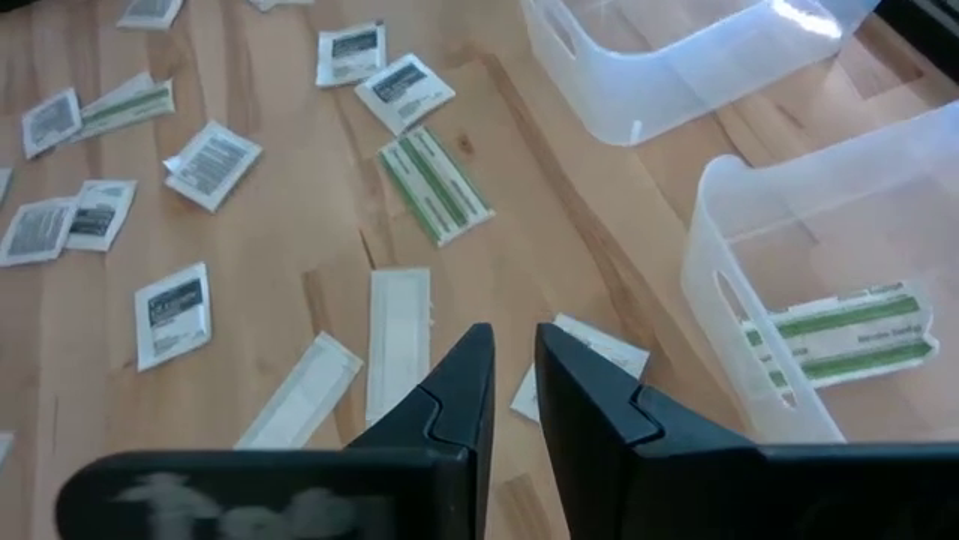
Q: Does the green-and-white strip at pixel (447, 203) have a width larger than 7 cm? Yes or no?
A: No.
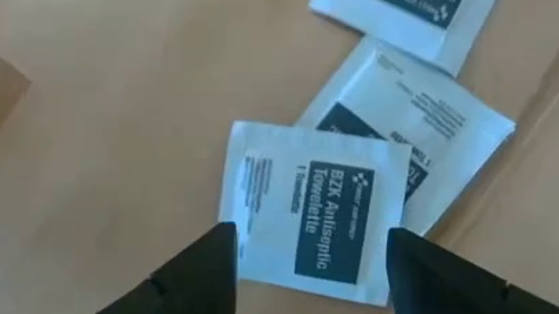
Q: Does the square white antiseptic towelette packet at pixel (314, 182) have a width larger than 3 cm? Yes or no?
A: Yes.
